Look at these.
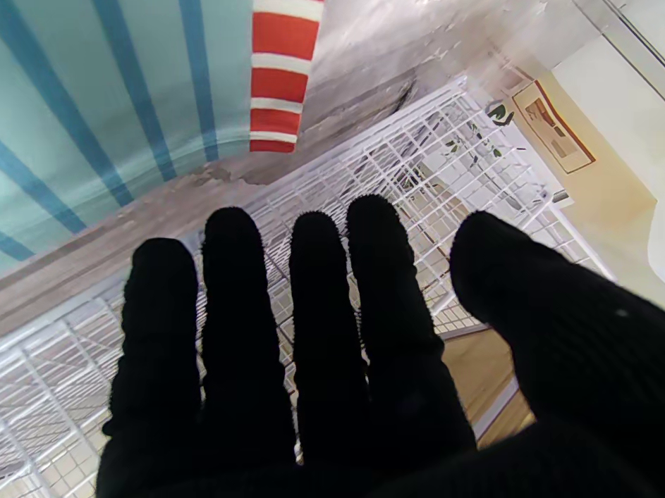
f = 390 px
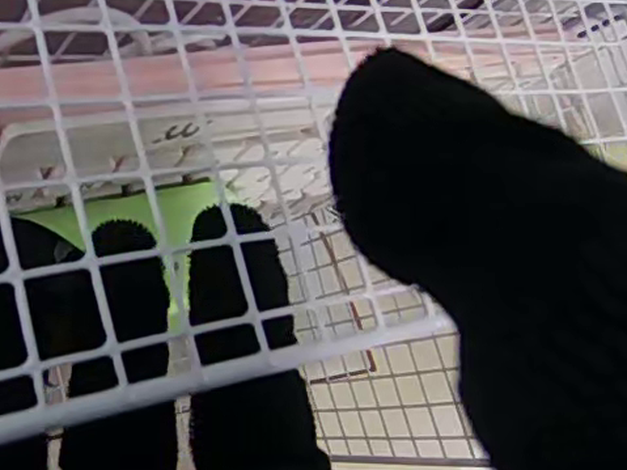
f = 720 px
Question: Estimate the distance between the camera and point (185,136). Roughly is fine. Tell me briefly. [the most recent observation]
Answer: Around 16 centimeters.

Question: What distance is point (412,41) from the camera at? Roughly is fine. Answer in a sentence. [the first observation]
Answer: The depth is 19 centimeters.

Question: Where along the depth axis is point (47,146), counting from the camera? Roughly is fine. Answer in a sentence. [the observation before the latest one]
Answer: It's about 11 centimeters away.

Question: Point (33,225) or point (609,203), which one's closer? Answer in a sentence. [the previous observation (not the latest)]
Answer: Point (33,225) is closest.

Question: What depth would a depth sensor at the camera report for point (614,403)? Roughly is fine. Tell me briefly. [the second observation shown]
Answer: Estimated at 6 centimeters.

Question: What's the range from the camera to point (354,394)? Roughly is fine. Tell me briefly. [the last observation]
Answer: Close to 46 centimeters.

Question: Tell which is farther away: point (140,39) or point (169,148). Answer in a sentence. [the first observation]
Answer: I'd go with point (169,148).

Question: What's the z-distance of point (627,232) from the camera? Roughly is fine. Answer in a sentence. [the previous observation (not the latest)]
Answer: It's 58 centimeters away.

